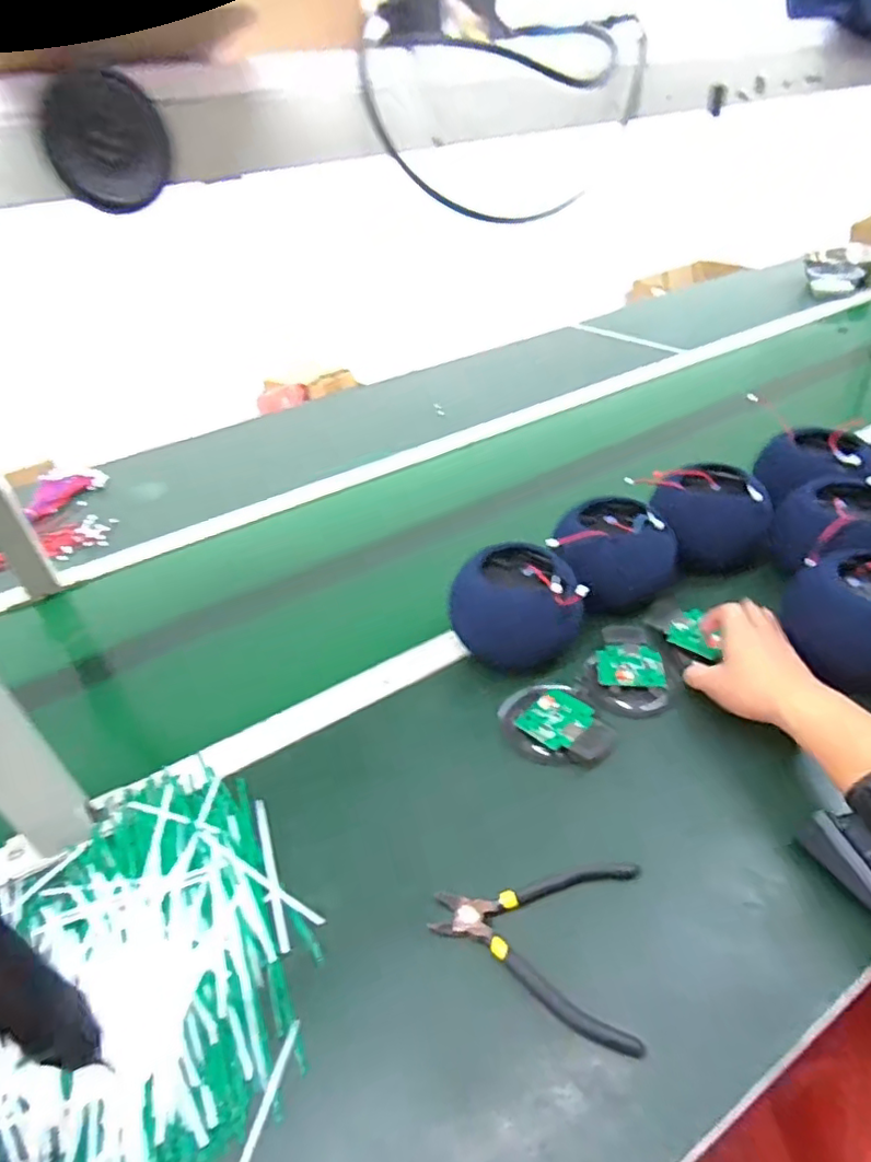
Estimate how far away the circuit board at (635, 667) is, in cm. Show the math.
Opposite edges: (594, 665), (664, 668)
Real size parallel to the image plane ≈ 6.9 cm
Size in pixels = √((664 − 594)² + (668 − 665)²) = 70 px
Focal length ≈ 610 px
Distance from the camera = focal length × real size ÷ size in pixels = 610 × 6.9 ÷ 70 = 60.1 cm
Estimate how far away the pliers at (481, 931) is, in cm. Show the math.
Opposite edges: (435, 897), (644, 1055)
Real size parallel to the image plane ≈ 18.1 cm
Size in pixels = √((644 − 435)² + (1055 − 897)²) = 262 px
Distance from the camera = focal length × real size ÷ size in pixels = 610 × 18.1 ÷ 262 = 42.1 cm
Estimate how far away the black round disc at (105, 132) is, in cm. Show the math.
Opposite edges: (110, 67), (111, 214)
Real size parallel to the image plane ≈ 7.8 cm
Size in pixels = √((111 − 110)² + (214 − 67)²) = 147 px
Distance from the camera = focal length × real size ÷ size in pixels = 610 × 7.8 ÷ 147 = 32.4 cm
